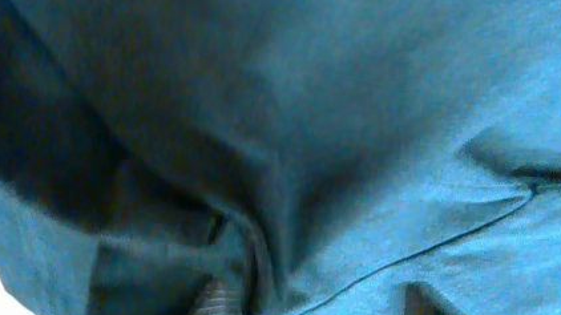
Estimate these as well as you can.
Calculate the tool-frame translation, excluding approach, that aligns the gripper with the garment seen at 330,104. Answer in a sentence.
Aligning the claw with the garment seen at 330,104 in gripper coordinates takes 0.2 inches right and 0.8 inches up.
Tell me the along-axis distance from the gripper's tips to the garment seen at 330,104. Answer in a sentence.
Counting only the direction the gripper points, the garment seen at 330,104 is ahead of the jaw tips by 2.5 inches.
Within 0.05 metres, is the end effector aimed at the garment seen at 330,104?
Yes
